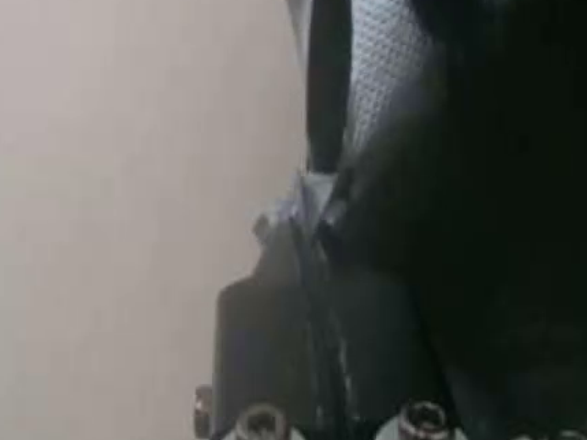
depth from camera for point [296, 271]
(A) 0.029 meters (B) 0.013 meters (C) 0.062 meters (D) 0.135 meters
D
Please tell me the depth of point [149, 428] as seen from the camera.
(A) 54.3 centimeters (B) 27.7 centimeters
A
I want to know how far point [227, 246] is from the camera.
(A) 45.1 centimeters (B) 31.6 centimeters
A
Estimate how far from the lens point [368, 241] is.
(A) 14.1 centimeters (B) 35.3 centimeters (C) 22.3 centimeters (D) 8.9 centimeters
A
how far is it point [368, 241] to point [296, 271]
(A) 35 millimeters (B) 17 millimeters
B
